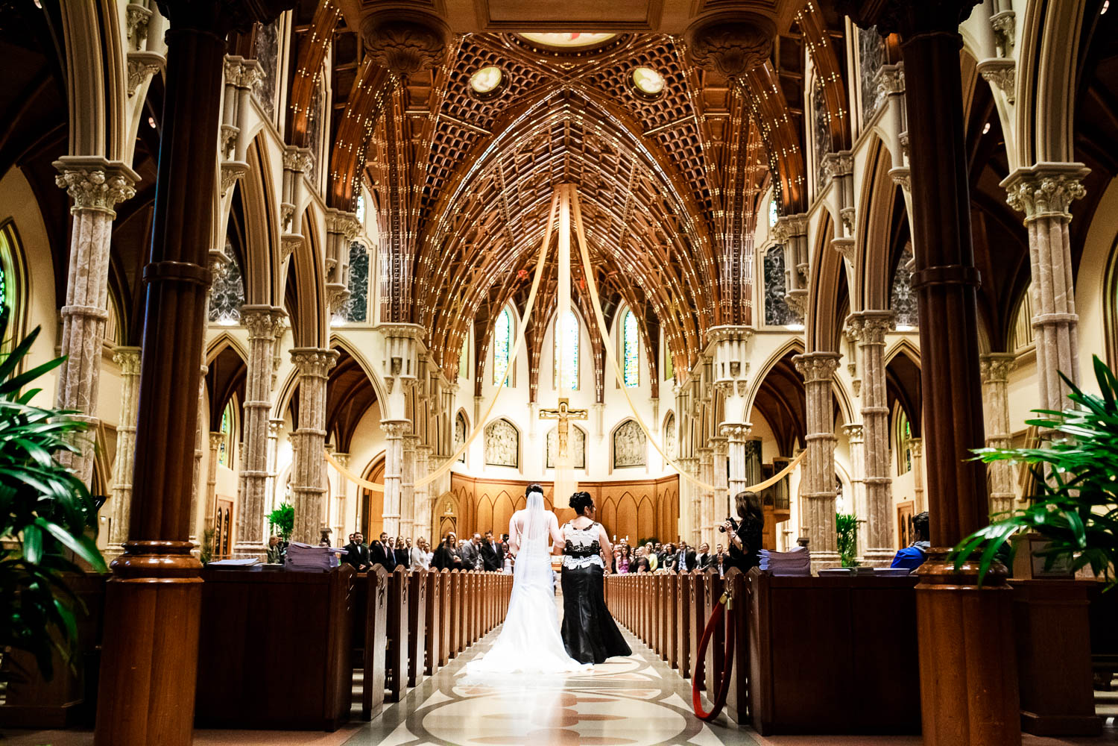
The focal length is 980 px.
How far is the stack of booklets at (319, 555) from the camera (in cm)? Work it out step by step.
Opposite edges: (287, 546), (345, 552)
Physical span ≈ 36.9 cm
Apparent span = sqrt((345 - 287)^2 + (552 - 546)^2) = 58 px
Distance = focal length * physical span / apparent span = 980 * 36.9 / 58 = 623.5 cm
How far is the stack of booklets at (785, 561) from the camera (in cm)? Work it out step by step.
Opposite edges: (759, 561), (810, 561)
Physical span ≈ 30.1 cm
Apparent span = 810 - 759 = 51 px
Distance = focal length * physical span / apparent span = 980 * 30.1 / 51 = 578.4 cm
